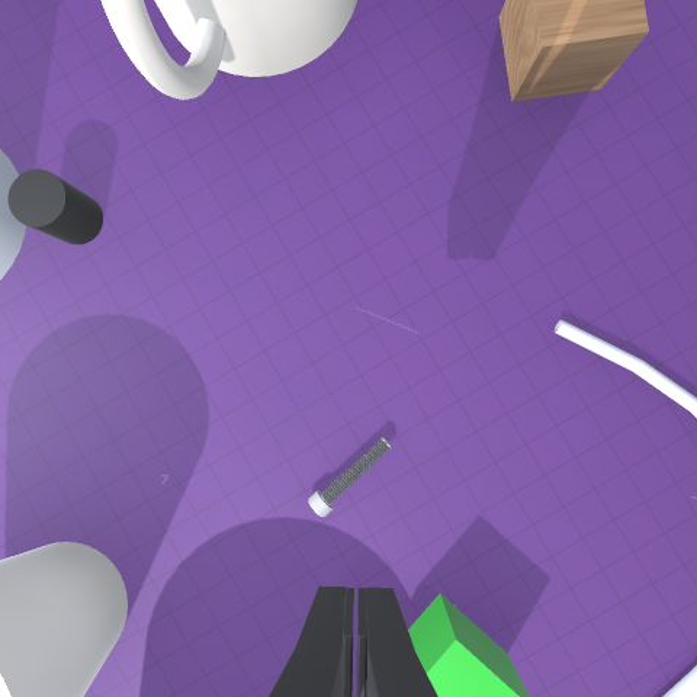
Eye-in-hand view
the cap separation from fingertips: 0.17 m
the cube at column 568, row 44 left/right of gripper: Right
lateral correction for the cube at column 462, row 655: Right
